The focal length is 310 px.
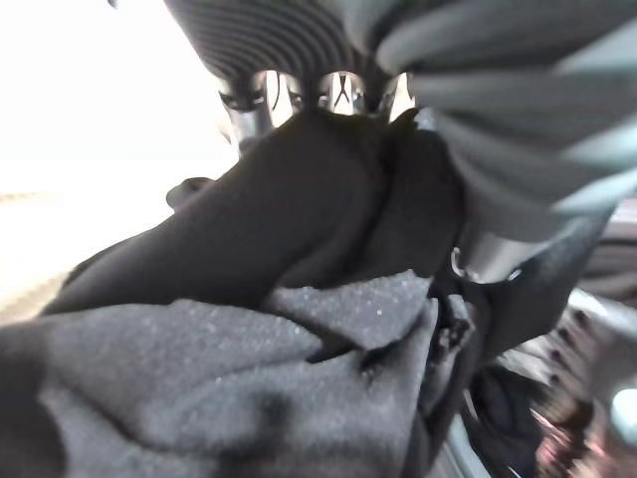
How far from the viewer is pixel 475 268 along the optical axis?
84mm

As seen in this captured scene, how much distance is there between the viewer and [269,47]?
64 mm

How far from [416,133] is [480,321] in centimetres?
6.1

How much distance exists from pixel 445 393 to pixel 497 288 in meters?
0.038

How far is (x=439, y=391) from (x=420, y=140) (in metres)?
0.069

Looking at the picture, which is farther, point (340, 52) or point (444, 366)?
point (444, 366)

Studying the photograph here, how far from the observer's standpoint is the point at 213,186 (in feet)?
0.224

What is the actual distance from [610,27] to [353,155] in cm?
5.0

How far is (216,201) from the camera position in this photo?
6.6 centimetres

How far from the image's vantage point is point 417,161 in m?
0.081

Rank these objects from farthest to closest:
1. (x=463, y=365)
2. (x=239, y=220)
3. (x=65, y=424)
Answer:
(x=463, y=365) → (x=239, y=220) → (x=65, y=424)

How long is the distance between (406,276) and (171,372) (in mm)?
50

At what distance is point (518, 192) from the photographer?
0.057 metres

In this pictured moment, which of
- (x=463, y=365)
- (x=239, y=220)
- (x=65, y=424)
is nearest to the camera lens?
(x=65, y=424)

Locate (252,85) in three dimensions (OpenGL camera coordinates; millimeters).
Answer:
(-18, 43, -79)

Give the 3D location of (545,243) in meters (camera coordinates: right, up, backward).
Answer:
(0.047, 0.003, -0.067)

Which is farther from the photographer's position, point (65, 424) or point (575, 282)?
point (575, 282)

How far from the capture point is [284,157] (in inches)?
2.90

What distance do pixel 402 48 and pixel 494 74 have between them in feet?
0.045

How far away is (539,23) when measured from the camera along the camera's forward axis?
0.112ft

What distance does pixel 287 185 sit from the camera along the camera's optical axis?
7.2 centimetres

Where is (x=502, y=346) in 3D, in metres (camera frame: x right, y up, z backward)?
(0.062, -0.031, -0.109)
